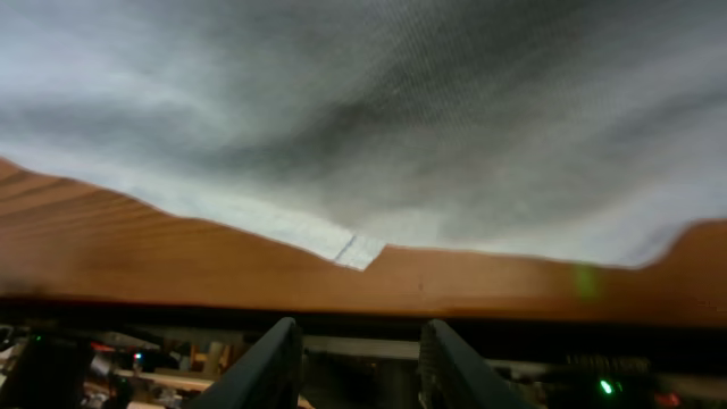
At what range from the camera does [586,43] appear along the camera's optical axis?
7.7 cm

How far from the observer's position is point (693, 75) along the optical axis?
7.9 centimetres

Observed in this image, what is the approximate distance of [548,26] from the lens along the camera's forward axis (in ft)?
0.245

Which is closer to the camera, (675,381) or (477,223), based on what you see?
(477,223)

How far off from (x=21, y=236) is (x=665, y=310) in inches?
14.90

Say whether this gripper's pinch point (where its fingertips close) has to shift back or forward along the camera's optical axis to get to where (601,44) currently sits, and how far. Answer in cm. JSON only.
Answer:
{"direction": "back", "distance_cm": 1.8}

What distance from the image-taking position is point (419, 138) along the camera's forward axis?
10.7cm

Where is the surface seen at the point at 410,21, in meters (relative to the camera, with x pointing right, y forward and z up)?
(0.011, 0.078, 0.038)

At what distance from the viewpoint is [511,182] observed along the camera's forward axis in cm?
12.0

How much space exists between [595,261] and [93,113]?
194 millimetres

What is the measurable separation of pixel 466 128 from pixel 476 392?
0.222ft

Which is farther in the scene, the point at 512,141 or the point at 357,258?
the point at 357,258

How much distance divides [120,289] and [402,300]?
24.3 centimetres

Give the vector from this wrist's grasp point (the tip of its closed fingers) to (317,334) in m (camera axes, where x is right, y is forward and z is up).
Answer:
(-0.033, 0.189, -0.067)

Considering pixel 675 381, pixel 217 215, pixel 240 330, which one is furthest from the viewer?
pixel 240 330

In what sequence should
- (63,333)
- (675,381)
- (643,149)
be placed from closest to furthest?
(643,149) → (675,381) → (63,333)

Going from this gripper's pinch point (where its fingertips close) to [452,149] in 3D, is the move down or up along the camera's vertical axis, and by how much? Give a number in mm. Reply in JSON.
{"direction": "up", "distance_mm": 51}

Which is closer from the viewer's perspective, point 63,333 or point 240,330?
point 240,330

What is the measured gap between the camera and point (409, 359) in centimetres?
28.1

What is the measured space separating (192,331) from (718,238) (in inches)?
13.96

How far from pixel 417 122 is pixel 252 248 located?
0.420ft

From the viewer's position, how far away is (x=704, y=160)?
0.327 feet

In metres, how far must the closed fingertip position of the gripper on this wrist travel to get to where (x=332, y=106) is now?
0.062

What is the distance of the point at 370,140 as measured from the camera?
0.110 m

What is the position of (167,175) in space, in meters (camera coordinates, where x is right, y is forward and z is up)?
(-0.073, 0.138, 0.010)

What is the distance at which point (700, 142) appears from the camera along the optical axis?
95mm

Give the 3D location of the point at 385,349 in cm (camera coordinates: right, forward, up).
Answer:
(1.9, 27.4, -10.9)
